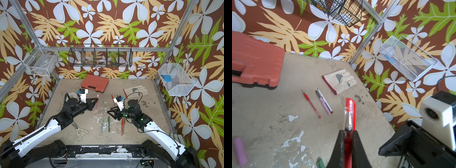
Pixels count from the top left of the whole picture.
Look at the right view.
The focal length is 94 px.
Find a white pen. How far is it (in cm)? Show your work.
Pixel: (323, 97)
Endpoints: (316, 88), (332, 113)
Apparent size = √((332 − 316)² + (113 − 88)²) = 30 px
Real size ≈ 13.3 cm
Distance = focal length × real size ÷ apparent size = 94 × 13.3 ÷ 30 = 41.7 cm
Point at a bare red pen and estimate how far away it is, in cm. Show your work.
Pixel: (311, 103)
Endpoints: (302, 90), (320, 118)
Apparent size = √((320 − 302)² + (118 − 90)²) = 33 px
Real size ≈ 13.8 cm
Distance = focal length × real size ÷ apparent size = 94 × 13.8 ÷ 33 = 39.3 cm
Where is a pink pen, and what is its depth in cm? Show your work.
Pixel: (324, 106)
Endpoints: (316, 91), (329, 114)
Apparent size = √((329 − 316)² + (114 − 91)²) = 26 px
Real size ≈ 11.8 cm
Distance = focal length × real size ÷ apparent size = 94 × 11.8 ÷ 26 = 42.7 cm
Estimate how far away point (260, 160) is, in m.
0.228
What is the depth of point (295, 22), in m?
0.442
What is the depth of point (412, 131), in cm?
18.7
